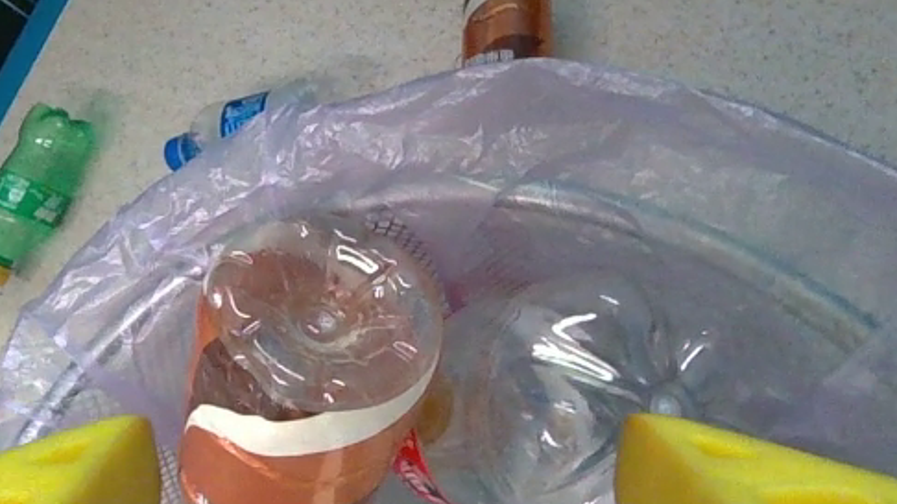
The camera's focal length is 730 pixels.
In the tool frame, the bin seen at x=814, y=198 is offset from the fingertips by 7.4 cm right, 1.6 cm up and 4.1 cm forward.
